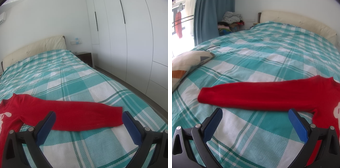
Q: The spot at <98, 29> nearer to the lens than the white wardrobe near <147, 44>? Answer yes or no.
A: No
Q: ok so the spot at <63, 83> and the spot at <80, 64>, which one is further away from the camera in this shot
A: spot at <80, 64>
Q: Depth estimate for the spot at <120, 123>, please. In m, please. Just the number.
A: 0.164
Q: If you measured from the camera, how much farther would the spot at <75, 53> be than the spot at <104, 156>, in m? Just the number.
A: 1.513
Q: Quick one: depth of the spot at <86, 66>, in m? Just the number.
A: 0.541
